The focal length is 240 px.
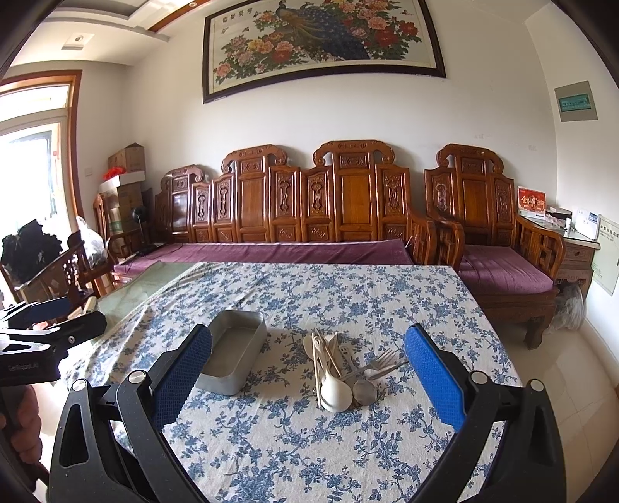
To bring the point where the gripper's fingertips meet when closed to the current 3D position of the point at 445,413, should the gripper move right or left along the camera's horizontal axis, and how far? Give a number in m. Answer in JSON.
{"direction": "right", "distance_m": 0.050}

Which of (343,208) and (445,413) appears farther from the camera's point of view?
(343,208)

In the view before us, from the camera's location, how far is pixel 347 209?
145.1cm

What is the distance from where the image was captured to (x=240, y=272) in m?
0.882

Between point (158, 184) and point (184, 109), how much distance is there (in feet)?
2.445

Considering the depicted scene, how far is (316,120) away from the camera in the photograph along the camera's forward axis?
4.551ft

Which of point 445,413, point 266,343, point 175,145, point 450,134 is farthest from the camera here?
point 175,145

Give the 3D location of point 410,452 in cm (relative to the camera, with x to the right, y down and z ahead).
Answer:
(14.8, 27.6, 23.8)

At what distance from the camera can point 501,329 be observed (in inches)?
31.26

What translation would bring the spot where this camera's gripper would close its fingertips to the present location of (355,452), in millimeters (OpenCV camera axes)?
(67, 239, 127)

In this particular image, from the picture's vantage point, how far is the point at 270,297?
0.697m

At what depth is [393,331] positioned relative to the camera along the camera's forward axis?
509 millimetres

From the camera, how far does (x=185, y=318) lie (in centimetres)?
60.9

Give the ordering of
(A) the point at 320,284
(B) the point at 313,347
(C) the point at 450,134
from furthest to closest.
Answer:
(C) the point at 450,134 > (A) the point at 320,284 > (B) the point at 313,347

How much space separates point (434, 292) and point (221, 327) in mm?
600

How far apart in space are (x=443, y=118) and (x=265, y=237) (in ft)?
4.837

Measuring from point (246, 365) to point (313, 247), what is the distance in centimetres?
104.3

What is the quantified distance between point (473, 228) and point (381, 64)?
1.228m

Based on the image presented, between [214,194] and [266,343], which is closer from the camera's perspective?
[266,343]

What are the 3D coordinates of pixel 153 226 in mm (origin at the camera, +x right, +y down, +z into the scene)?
(-1420, -315, 1836)

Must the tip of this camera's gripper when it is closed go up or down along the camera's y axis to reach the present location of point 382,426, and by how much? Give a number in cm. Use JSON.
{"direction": "down", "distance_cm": 22.0}

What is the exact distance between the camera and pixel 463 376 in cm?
6.7

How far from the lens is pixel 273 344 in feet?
1.654

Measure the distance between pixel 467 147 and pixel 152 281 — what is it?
190.7 centimetres

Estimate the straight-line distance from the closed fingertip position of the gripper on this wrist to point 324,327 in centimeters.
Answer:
44.2

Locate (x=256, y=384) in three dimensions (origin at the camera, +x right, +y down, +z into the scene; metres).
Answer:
(-0.096, 0.231, 0.398)

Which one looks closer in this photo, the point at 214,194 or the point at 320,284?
the point at 320,284
